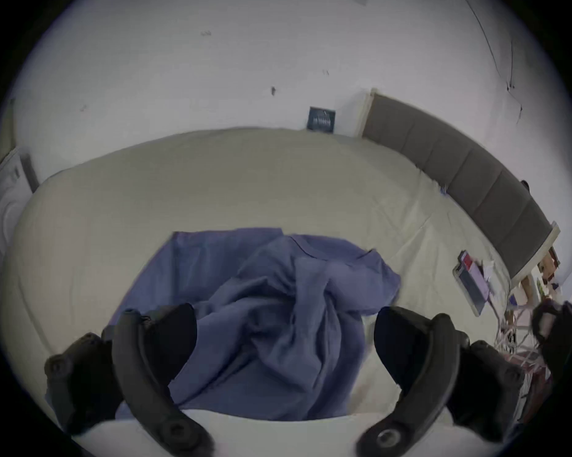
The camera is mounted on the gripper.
Input: Depth comparison between point (282, 178) and point (217, 205): which is farther? Return JSON.
Output: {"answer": "point (282, 178)"}
Input: What depth does the camera see point (266, 104) at? Give it in centimetres. Return JSON.
Output: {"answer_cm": 69.8}
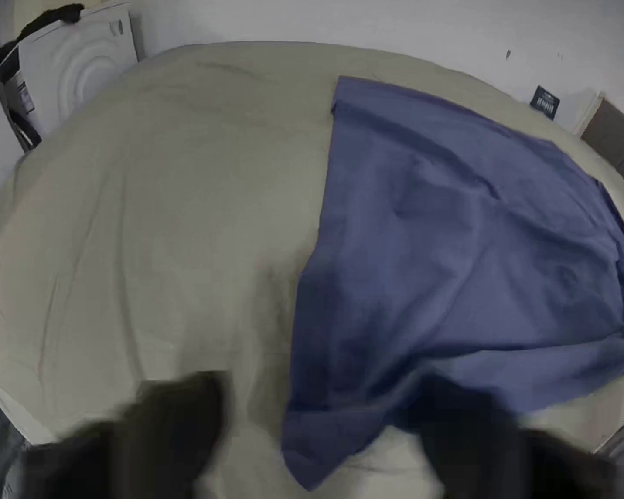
Input: Depth comparison between point (432, 359) and point (222, 454): which is farther? Return JSON.
Output: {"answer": "point (432, 359)"}
Input: What depth does the camera see point (174, 245) at? Give it in centimetres. Return JSON.
Output: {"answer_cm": 16.2}
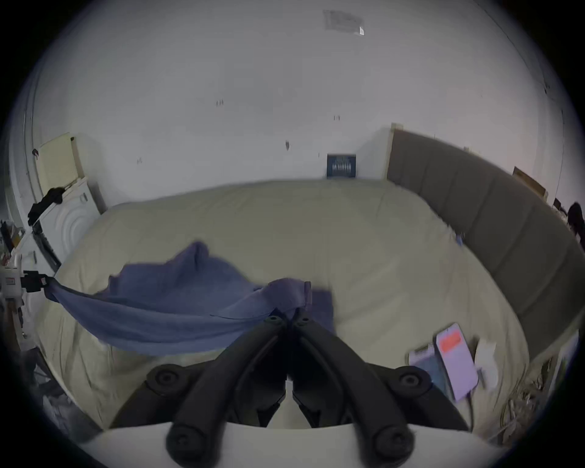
Input: Depth comparison between point (345, 309) and point (378, 235): which is farther? Return JSON.
Output: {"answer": "point (378, 235)"}
Input: What depth does the camera see point (326, 95) at? Give it in centimetres. Return JSON.
Output: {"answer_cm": 68.8}
